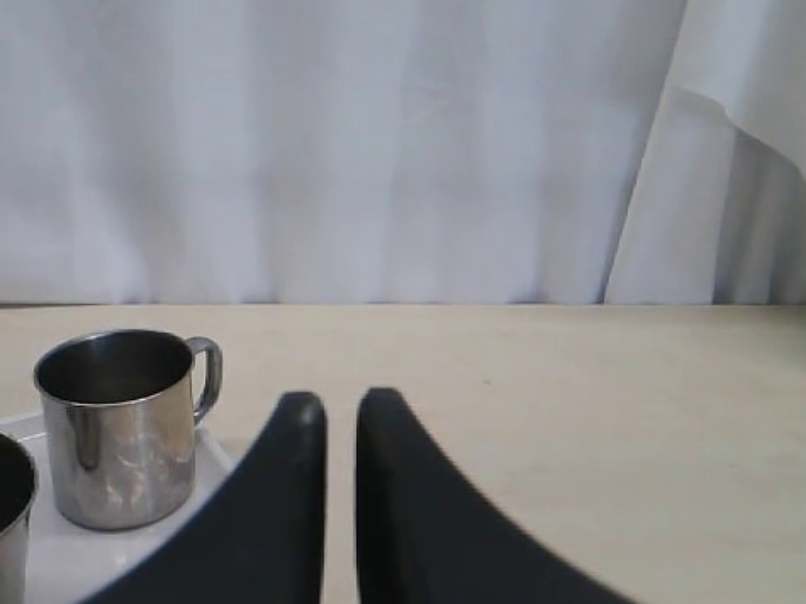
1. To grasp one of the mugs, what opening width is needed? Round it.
About 8 cm.
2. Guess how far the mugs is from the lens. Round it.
It's 42 cm away.
